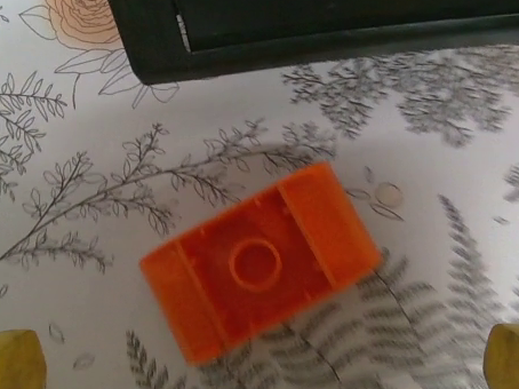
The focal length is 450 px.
On the screen, to get to the black bin near <365, 1>, which vertical direction does the red-orange lego near <260, 261> need to take?
1: down
2: up
=> 2
Should the black bin near <365, 1> be slid right or left to be centred horizontally, assuming the camera doesn't move?
1: right
2: left
=> 2
right or left: where does the red-orange lego near <260, 261> have to go to get to the black bin near <365, 1>?
1: right
2: left
=> 1
In the direction the gripper is pointing, would moving 2 cm leave the fingertips short of the black bin near <365, 1>?
1: Yes
2: No
=> 1
